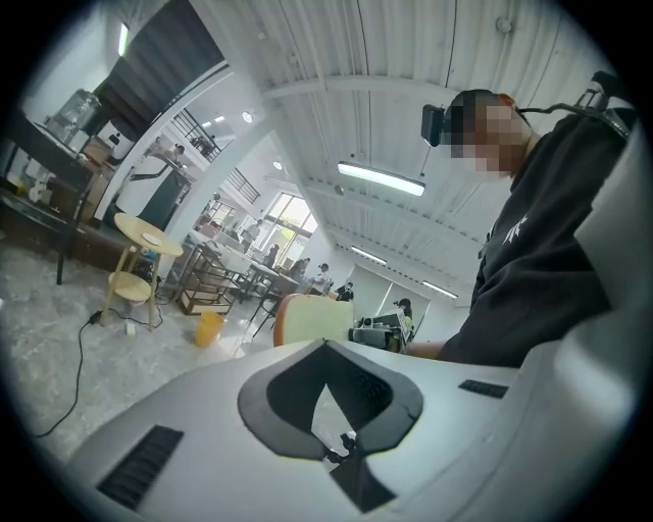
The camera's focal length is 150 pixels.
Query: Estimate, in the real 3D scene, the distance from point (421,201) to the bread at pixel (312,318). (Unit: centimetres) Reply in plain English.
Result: The actual distance between point (421,201) and the bread at pixel (312,318) is close to 247.7 cm.
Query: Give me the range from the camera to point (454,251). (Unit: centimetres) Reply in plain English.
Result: The range from the camera to point (454,251) is 245.4 cm.
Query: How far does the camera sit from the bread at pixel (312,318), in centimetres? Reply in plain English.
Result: In camera coordinates, the bread at pixel (312,318) has a depth of 18.6 cm.
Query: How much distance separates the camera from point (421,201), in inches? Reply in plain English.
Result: Measured from the camera, point (421,201) is 77.3 in away.
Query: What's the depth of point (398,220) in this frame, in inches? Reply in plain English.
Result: The camera is separated from point (398,220) by 106.6 in.
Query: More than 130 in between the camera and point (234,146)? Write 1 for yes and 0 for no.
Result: 0
